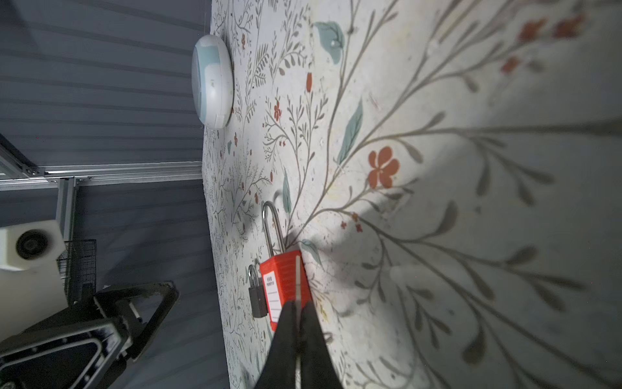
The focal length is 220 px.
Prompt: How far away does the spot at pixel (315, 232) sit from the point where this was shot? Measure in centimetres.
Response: approximately 13.3 cm

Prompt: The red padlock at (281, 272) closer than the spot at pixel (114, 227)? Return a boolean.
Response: true

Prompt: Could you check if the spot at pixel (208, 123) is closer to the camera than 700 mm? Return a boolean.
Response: true

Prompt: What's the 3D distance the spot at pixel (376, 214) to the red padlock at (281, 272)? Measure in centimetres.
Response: approximately 7.8 cm

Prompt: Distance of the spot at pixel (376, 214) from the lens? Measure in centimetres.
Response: approximately 8.9 cm

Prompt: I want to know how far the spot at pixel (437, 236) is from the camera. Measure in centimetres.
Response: approximately 6.8 cm

